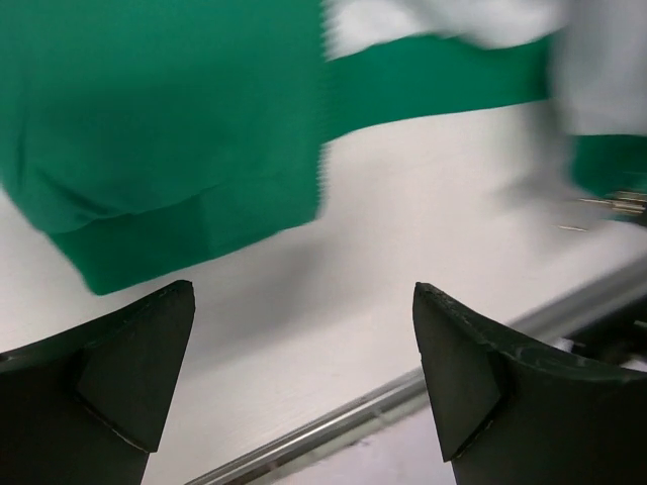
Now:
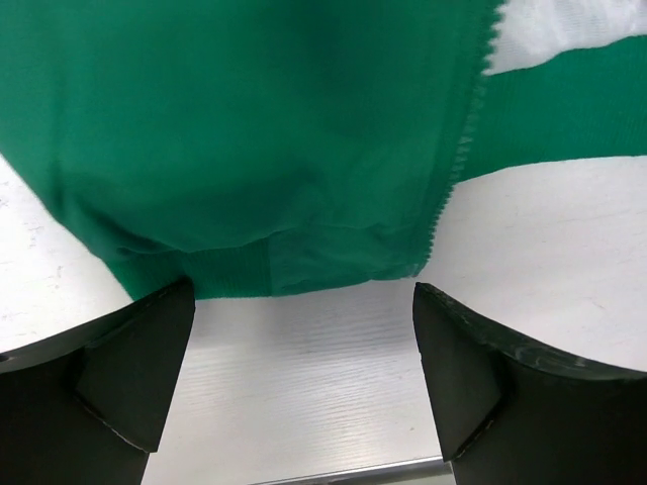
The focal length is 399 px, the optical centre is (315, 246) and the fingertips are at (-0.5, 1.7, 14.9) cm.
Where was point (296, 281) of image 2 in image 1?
[229, 239]
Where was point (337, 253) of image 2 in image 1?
[255, 205]
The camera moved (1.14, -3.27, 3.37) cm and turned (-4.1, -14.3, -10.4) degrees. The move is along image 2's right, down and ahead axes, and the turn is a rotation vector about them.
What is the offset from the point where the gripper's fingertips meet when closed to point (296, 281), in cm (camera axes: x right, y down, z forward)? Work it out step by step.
Same point in image 1: (229, 239)
Lens distortion: small
Corrected for the turn = (229, 239) rotated by (4.1, 14.3, 10.4) degrees = (334, 205)
Shift in y = 205 − 281 = -76 px
Pixels from centre = 205 − 246 = -41 px
Depth = (focal length × move down − pixels from centre × move ahead) ÷ shift = (399 × (-3.27) − (-41) × 3.37) ÷ (-76) = (-1304.73 − (-138.17)) ÷ (-76) = -1166.56 ÷ (-76) = 15.3 cm
Right of the camera = (x − centre x) × depth ÷ focal length = (296 − 315) × 15.3 ÷ 399 = -0.7 cm
Down from the camera = (y − centre y) × depth ÷ focal length = (281 − 246) × 15.3 ÷ 399 = 1.3 cm
Offset = (right, down, depth) − fingertips = (-0.7, 1.3, 15.3) − (-0.5, 1.7, 14.9) = (-0.2, -0.4, 0.4) cm
Would the fingertips close on that exact spot? yes
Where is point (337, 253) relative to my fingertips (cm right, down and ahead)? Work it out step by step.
Same point in image 1: (255, 205)
Lens distortion: small
Corrected for the turn = (255, 205) rotated by (4.1, 14.3, 10.4) degrees = (366, 175)
Shift in y = 175 − 253 = -78 px
Pixels from centre = 175 − 246 = -71 px
Depth = (focal length × move down − pixels from centre × move ahead) ÷ shift = (399 × (-3.27) − (-71) × 3.37) ÷ (-78) = (-1304.73 − (-239.27)) ÷ (-78) = -1065.46 ÷ (-78) = 13.7 cm
Right of the camera = (x − centre x) × depth ÷ focal length = (337 − 315) × 13.7 ÷ 399 = 0.8 cm
Down from the camera = (y − centre y) × depth ÷ focal length = (253 − 246) × 13.7 ÷ 399 = 0.2 cm
Offset = (right, down, depth) − fingertips = (0.8, 0.2, 13.7) − (-0.5, 1.7, 14.9) = (1.3, -1.5, -1.2) cm
Would the fingertips close on that exact spot? no
